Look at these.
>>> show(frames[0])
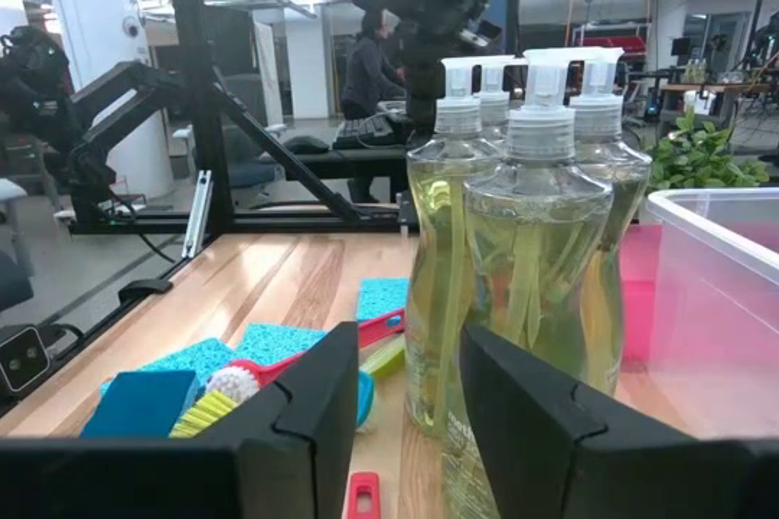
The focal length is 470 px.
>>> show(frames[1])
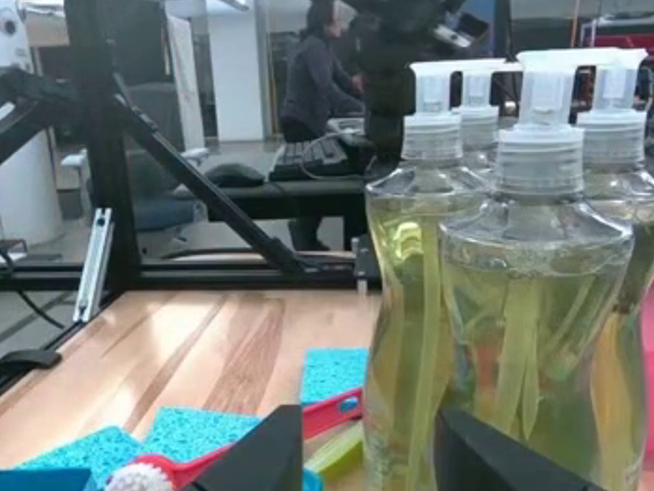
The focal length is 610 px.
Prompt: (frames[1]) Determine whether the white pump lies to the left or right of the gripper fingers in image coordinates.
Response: right

